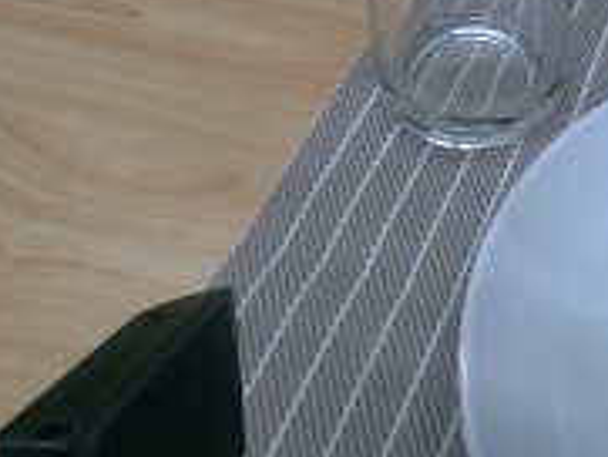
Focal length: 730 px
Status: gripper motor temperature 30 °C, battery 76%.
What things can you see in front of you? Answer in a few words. Glass, white plate, striped placemat, wooden table
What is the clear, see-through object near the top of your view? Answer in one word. Glass
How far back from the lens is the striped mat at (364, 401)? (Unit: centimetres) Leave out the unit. 17.8
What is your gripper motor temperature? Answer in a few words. 30 °C
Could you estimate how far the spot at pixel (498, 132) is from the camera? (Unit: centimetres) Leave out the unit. 21.1
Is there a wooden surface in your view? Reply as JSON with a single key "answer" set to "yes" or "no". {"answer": "yes"}
